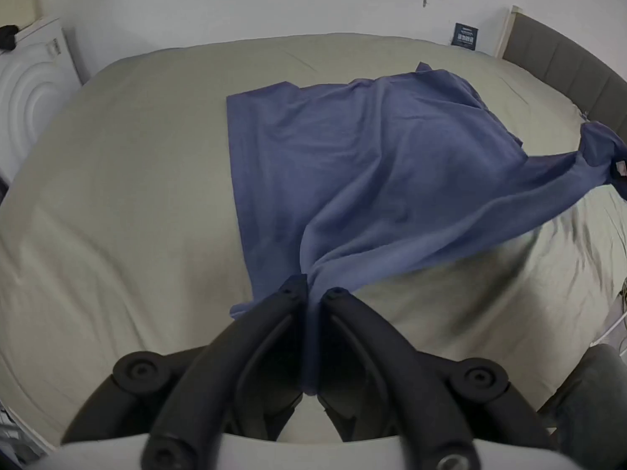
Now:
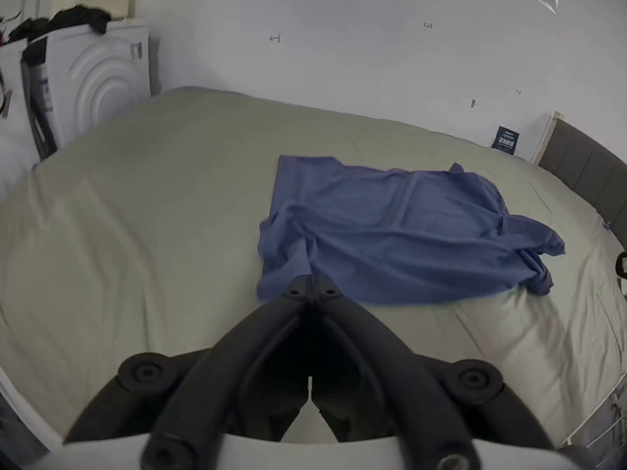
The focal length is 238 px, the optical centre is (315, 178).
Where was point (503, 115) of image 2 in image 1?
[458, 12]
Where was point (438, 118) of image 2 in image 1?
[391, 22]
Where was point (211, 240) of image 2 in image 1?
[175, 218]
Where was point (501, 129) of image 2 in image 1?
[458, 26]
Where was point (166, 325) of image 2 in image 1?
[161, 335]
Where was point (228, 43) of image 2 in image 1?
[145, 1]
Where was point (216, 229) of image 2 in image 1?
[177, 203]
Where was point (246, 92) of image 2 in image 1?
[178, 45]
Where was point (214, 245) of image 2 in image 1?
[180, 223]
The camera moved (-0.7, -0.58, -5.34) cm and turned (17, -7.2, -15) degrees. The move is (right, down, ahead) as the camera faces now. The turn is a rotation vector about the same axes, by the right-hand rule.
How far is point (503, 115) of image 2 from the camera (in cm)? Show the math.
Same point in image 1: (458, 12)
Lens distortion: too large to triangulate
Depth by eye ≈ 97.5 cm
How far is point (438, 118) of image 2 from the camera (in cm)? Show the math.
Same point in image 1: (391, 22)
Lens distortion: too large to triangulate
Depth by eye ≈ 102.5 cm
